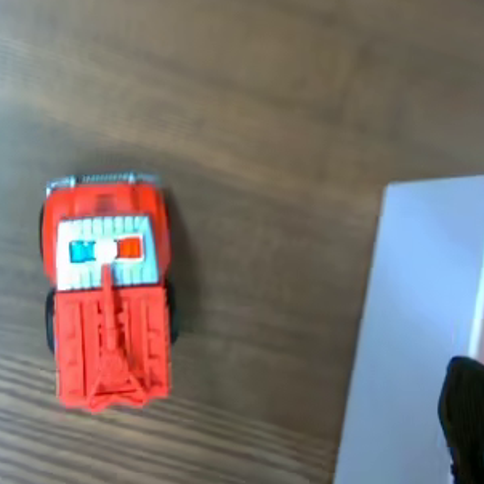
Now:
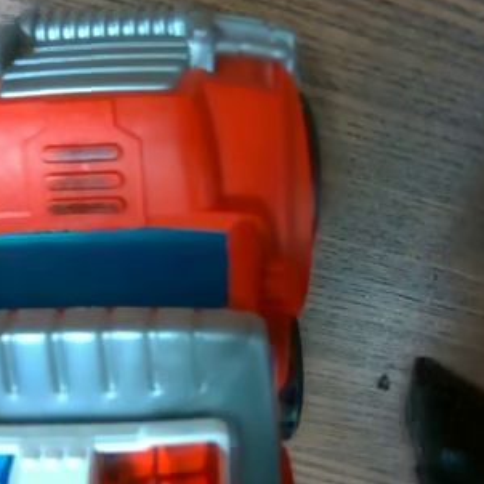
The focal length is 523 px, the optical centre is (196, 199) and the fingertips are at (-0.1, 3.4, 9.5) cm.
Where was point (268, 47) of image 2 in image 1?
[150, 181]
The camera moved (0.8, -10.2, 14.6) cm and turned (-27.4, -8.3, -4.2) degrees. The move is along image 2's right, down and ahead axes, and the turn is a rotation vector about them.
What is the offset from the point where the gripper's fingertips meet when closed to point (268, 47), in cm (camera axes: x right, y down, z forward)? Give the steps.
In image 1: (150, 181)
Lens distortion: small
Corrected for the turn = (150, 181) rotated by (27.4, 8.3, 4.2) degrees = (238, -96)
Disparity in y = -96 - 47 = -143 px
Pixels from centre = -96 - 199 = -295 px
Depth = (focal length * move down - pixels from centre * move ahead) / disparity = (523 * (-10.2) - (-295) * 14.6) / (-143) = (-5334.6 - (-4307)) / (-143) = -1027.6 / (-143) = 7.2 cm
Right of the camera = (x - centre x) * depth / focal length = (268 - 196) * 7.2 / 523 = 1.0 cm
Down from the camera = (y - centre y) * depth / focal length = (47 - 199) * 7.2 / 523 = -2.1 cm
Offset = (right, down, depth) - fingertips = (1.0, -2.1, 7.2) - (-0.1, 3.4, 9.5) = (1.1, -5.5, -2.3) cm
Between the fingers? no
